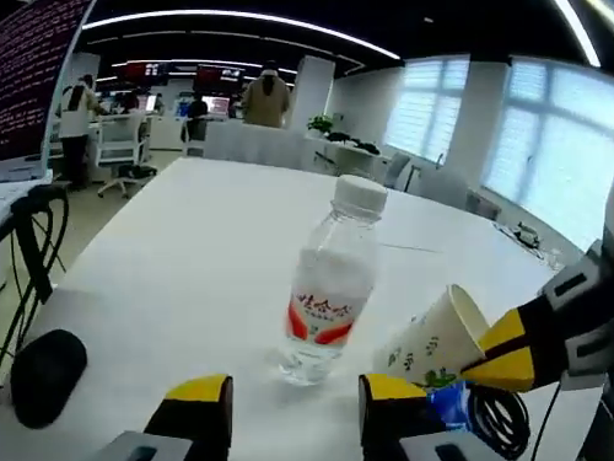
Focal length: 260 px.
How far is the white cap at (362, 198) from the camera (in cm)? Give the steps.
True span: about 2.9 cm
Endpoints: (335, 189), (383, 205)
Span in the image = sqrt((383 - 335)^2 + (205 - 189)^2) = 51 px
Depth = focal length * true span / span in the image = 260 * 2.9 / 51 = 14.8 cm
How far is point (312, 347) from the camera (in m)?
0.181
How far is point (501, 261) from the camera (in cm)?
67.2
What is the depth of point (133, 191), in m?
2.421
